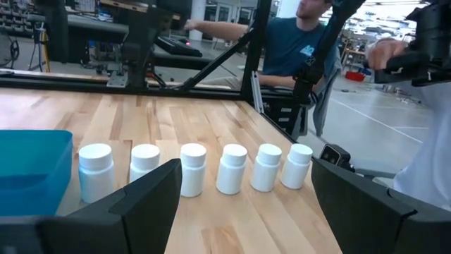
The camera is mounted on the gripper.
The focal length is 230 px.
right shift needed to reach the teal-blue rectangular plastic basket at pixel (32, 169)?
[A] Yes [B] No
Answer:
B
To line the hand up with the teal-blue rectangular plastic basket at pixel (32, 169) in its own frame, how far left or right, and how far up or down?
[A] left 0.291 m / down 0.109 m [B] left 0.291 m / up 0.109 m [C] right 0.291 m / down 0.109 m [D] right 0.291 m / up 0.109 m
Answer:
A
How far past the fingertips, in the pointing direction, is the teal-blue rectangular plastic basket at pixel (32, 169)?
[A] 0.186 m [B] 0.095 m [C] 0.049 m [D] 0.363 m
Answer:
A
